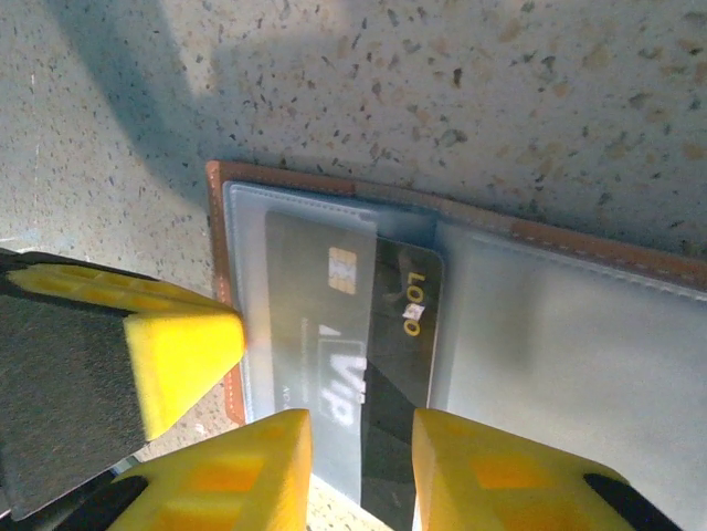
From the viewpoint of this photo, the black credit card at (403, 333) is 102 millimeters away.
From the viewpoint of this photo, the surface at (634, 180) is 75 millimeters away.
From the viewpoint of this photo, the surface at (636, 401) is 79 millimeters away.
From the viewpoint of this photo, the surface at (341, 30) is 102 millimeters away.
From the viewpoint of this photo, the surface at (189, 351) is 120 millimeters away.
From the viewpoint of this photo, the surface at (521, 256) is 85 millimeters away.
